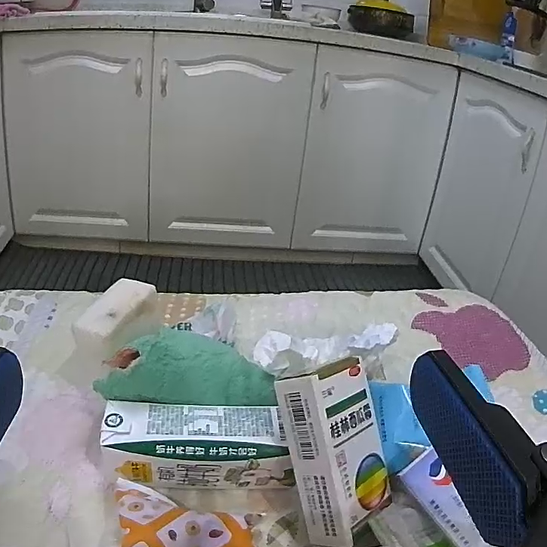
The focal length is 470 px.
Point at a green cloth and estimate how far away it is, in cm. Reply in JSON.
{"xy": [183, 366], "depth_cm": 26.7}
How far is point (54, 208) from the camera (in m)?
1.44
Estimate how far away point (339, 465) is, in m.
0.21
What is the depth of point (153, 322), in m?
0.29
